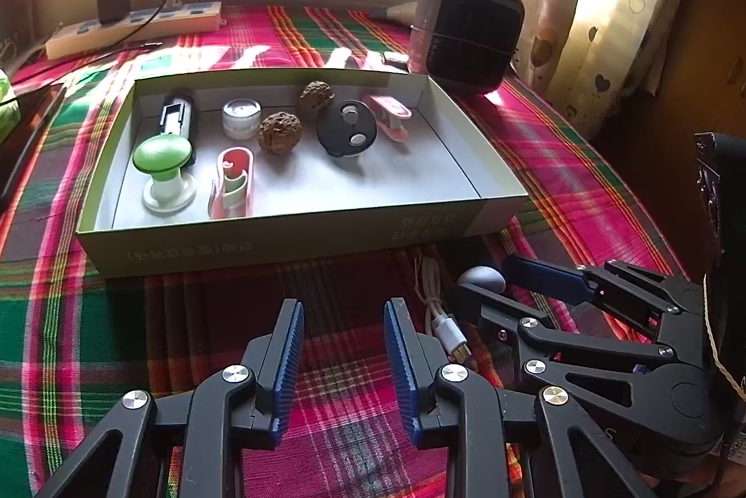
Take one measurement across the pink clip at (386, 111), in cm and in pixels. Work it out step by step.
Physical span ≈ 4.0 cm
Opposite edges: (368, 94), (406, 130)
Apparent span = √((406 - 368)² + (130 - 94)²) = 52 px
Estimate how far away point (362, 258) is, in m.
0.177
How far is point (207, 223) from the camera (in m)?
0.128
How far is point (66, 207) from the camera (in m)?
0.158
